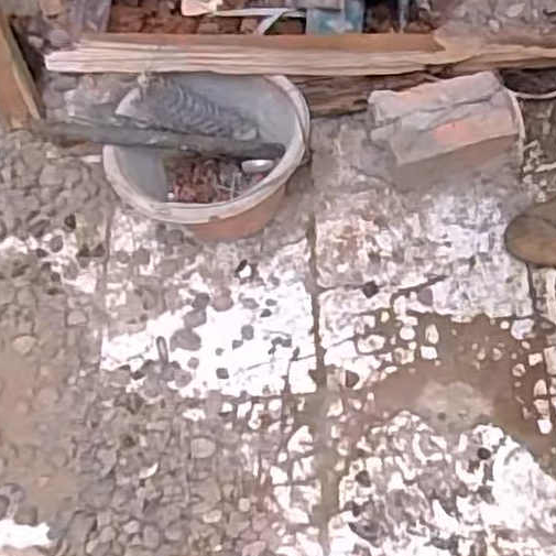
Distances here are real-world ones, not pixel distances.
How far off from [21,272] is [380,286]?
1.738ft

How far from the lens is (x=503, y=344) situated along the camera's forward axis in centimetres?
99.5

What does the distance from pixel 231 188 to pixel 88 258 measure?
24.2 cm

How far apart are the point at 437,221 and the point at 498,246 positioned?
0.314 ft

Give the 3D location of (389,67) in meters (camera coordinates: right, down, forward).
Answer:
(0.157, -0.297, 1.004)

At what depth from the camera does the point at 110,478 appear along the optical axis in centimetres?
100.4

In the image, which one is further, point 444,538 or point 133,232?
point 133,232

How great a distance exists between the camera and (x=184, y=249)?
1114 millimetres

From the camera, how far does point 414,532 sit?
93.1 cm

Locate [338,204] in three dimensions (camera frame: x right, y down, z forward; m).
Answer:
(0.093, -0.112, 1.100)

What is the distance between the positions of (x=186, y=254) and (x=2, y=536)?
433mm

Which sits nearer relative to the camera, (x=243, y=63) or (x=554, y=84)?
(x=243, y=63)

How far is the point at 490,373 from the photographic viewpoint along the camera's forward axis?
0.983m

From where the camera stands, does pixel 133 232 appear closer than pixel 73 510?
No

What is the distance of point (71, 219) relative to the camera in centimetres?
115.6

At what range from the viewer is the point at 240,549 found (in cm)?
94.2

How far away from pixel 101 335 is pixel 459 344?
50.5 centimetres

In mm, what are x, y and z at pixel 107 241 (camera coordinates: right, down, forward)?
(-251, -57, 1141)

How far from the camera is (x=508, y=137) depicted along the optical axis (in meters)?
1.020

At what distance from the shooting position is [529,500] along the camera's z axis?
3.019 ft

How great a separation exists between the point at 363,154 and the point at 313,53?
7.51 inches
